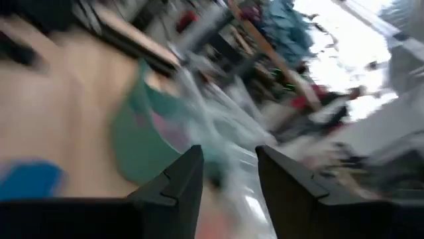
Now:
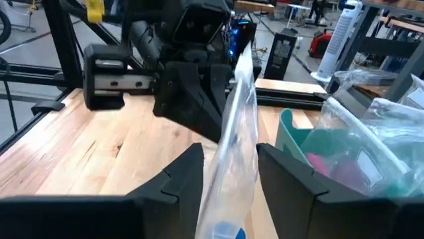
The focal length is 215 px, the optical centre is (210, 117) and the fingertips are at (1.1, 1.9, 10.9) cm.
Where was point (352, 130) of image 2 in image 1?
[193, 102]
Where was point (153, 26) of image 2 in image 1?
out of view
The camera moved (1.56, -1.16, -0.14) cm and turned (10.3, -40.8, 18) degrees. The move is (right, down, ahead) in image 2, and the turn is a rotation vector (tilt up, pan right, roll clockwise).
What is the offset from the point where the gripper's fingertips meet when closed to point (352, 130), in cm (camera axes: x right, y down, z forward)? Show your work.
Match in image 1: (193, 102)
Lens distortion: small, but the parallax is too slight for a reliable depth
Estimated depth ~ 27.9 cm
Right of the camera ~ 18.7 cm
Down from the camera ~ 1.7 cm
From the fingertips = (right, down, depth) - fingertips = (18.7, 1.7, 27.9) - (1.1, 1.9, 10.9) = (17.6, -0.2, 17.0) cm
Between the fingers? no
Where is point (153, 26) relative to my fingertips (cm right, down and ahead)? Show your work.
Match in image 1: out of view, so can't triangulate
Estimated depth ~ 22.3 cm
Right of the camera = (x - centre x) * depth / focal length = (153 - 210) * 22.3 / 215 = -5.9 cm
Down from the camera = (y - centre y) * depth / focal length = (26 - 117) * 22.3 / 215 = -9.4 cm
From the fingertips = (right, down, depth) - fingertips = (-5.9, -9.4, 22.3) - (1.1, 1.9, 10.9) = (-7.0, -11.3, 11.4) cm
Between the fingers? no
